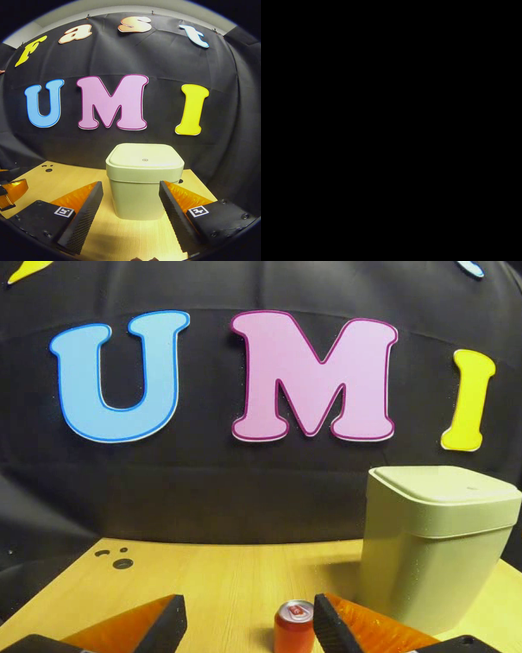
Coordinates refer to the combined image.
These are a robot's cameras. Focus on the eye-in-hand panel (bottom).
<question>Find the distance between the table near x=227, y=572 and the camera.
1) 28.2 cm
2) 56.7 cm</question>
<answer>2)</answer>
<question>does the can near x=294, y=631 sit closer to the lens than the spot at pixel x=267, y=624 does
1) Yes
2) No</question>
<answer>1)</answer>
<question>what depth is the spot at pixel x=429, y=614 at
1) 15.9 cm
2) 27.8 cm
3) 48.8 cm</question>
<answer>2)</answer>
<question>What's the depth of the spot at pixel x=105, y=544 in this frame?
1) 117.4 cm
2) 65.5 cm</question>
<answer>2)</answer>
